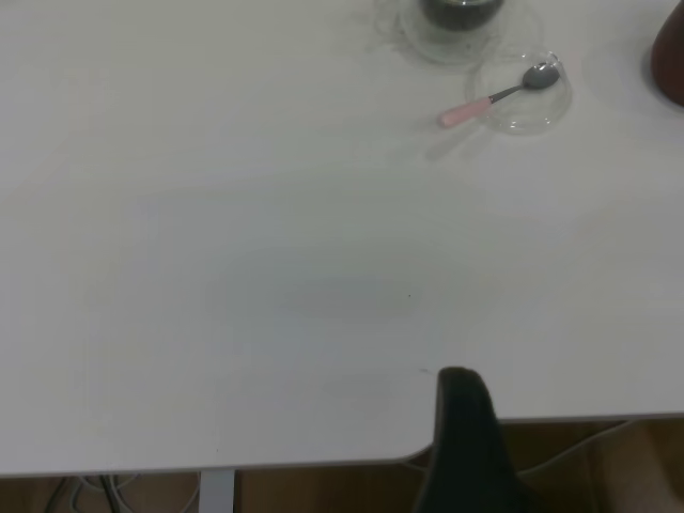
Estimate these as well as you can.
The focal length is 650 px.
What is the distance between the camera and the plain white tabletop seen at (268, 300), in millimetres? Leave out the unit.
496
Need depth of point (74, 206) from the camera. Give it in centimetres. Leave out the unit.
53
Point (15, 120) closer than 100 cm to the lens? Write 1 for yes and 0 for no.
1
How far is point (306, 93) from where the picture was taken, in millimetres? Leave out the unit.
578
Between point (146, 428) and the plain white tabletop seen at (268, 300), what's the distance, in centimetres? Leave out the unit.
12
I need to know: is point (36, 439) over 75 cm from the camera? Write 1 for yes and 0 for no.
0
